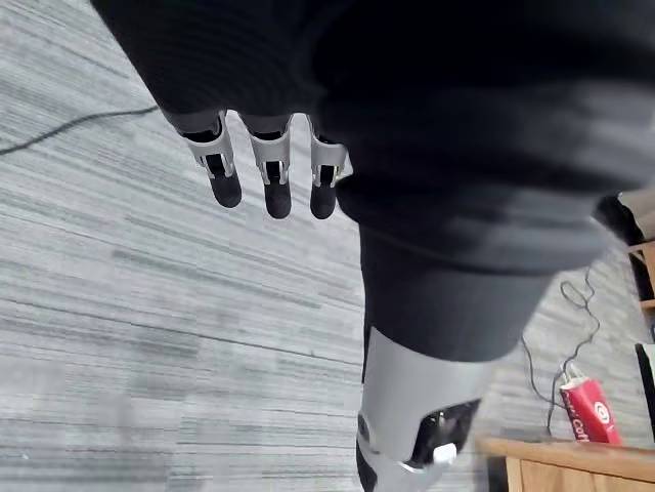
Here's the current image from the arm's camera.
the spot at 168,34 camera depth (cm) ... 6
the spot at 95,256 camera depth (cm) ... 50
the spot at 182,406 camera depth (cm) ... 51
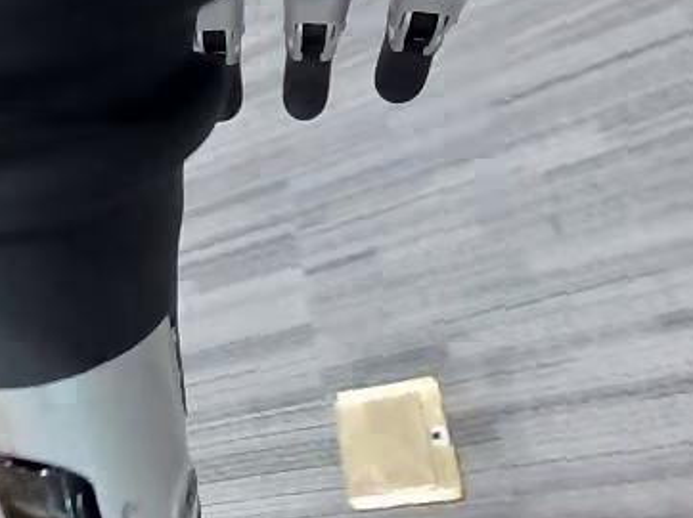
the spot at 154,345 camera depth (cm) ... 7
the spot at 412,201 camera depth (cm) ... 69
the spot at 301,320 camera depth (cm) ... 70
